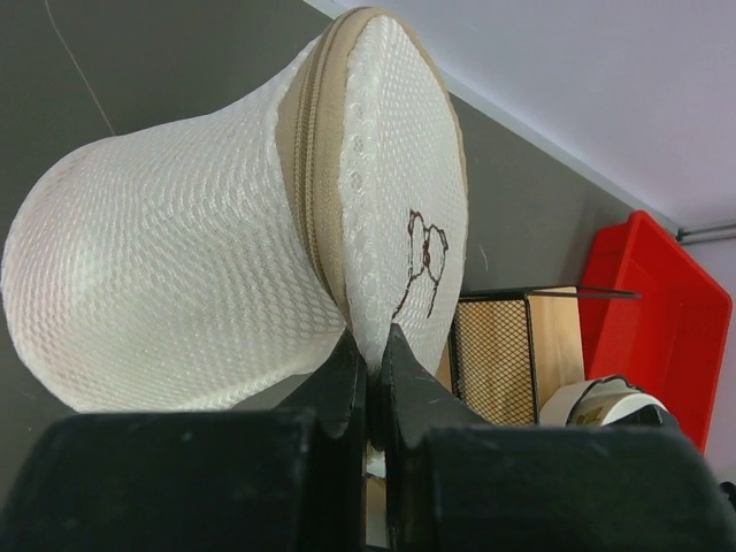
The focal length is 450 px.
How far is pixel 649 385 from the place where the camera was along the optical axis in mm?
753

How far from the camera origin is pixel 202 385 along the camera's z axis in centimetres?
17.7

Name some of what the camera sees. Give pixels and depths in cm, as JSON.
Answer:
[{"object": "tan zipper", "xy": [308, 185], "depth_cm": 12.0}, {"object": "black drawing", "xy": [413, 246], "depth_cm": 15.6}]

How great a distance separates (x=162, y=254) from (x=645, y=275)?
825mm

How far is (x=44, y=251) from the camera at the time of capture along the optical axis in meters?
0.172

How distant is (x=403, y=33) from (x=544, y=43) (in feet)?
1.595

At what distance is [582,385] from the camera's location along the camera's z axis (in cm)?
39.4

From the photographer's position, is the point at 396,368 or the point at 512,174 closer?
the point at 396,368

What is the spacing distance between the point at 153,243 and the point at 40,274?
0.184 ft

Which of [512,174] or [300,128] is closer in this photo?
[300,128]

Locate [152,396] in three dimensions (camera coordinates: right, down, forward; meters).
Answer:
(-0.092, 0.049, 0.184)

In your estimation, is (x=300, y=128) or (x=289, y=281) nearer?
(x=300, y=128)

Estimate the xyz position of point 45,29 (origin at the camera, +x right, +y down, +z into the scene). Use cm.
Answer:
(-30.3, -22.8, 41.1)

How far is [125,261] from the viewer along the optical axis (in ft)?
0.525

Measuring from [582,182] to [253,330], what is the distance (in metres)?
0.712

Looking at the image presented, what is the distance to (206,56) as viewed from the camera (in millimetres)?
474

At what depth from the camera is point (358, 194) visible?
11.7 centimetres

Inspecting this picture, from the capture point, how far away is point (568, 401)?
0.385 m
